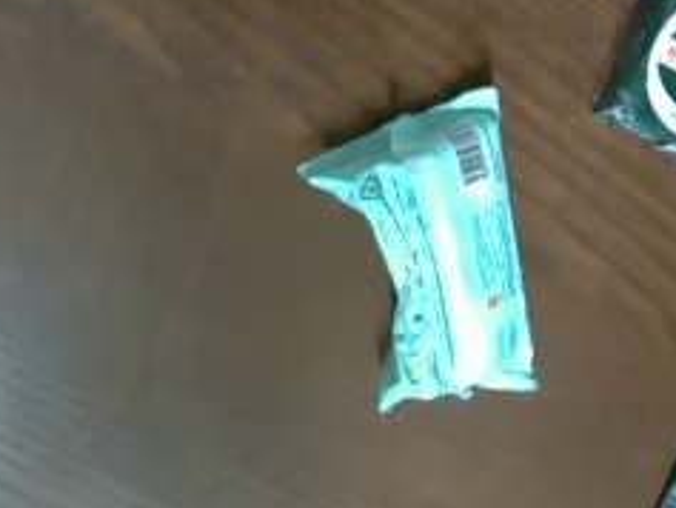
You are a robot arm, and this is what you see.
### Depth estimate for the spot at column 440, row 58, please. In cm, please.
about 39.1 centimeters

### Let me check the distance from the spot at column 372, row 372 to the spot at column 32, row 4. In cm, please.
about 19.9 centimeters

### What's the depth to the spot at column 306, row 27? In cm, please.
about 37.3 centimeters

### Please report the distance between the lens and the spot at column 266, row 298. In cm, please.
about 37.9 centimeters

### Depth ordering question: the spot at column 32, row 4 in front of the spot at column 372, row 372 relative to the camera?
yes

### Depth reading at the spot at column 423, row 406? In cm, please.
about 40.5 centimeters

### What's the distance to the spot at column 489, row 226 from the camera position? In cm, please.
about 37.0 centimeters

